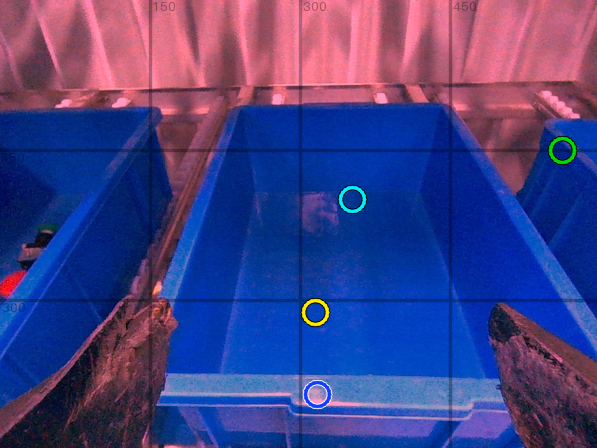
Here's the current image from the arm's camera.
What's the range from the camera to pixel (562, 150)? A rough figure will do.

50 centimeters

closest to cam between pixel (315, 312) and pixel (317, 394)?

pixel (317, 394)

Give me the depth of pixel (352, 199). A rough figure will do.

72 centimeters

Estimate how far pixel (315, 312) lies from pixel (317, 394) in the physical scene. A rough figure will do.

30 centimeters

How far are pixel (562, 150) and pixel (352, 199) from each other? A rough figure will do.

34 centimeters

